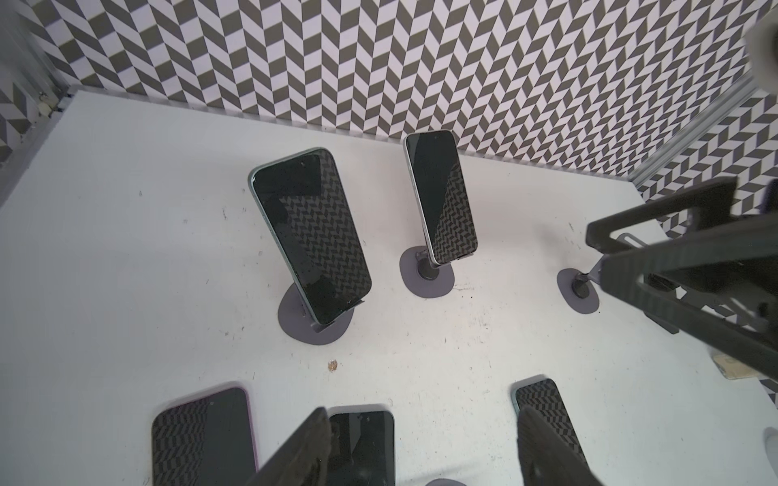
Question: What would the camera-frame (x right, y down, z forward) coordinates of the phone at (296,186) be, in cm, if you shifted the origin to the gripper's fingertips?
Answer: (-10.0, -11.1, 12.5)

